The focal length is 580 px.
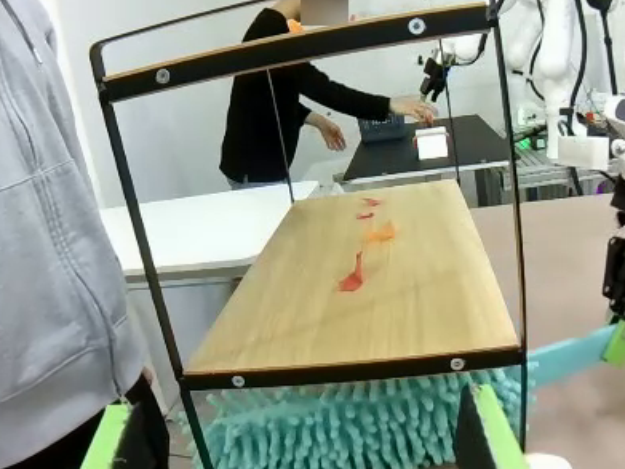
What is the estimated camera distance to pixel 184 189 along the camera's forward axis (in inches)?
105.59

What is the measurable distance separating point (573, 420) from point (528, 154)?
6.030 feet

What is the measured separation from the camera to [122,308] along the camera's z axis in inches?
25.26

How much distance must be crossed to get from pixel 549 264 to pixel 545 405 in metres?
0.333

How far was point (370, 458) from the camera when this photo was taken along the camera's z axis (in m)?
0.429

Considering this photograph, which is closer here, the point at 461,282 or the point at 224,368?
the point at 224,368

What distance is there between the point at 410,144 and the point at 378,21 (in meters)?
2.050

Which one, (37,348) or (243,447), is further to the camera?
(37,348)

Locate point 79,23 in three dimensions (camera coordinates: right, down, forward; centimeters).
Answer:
(-83.4, -77.3, 189.5)

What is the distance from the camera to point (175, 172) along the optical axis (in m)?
2.597

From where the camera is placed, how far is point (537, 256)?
0.814 m

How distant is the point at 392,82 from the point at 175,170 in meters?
1.493

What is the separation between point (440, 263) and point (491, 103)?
2.846 m

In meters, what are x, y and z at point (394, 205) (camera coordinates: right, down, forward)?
(0.085, -0.030, 0.597)

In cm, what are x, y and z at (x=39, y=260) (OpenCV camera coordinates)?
(-25.8, 2.5, 50.8)

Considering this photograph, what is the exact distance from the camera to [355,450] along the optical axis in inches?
16.68

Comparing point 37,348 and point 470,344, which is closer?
point 470,344

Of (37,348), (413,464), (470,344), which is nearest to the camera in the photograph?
(470,344)

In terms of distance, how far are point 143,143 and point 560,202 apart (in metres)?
1.776

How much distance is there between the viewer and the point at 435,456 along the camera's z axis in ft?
1.420

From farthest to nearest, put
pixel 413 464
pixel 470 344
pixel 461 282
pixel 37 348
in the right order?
pixel 37 348 → pixel 413 464 → pixel 461 282 → pixel 470 344

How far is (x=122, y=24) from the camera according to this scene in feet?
7.321

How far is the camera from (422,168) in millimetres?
1892
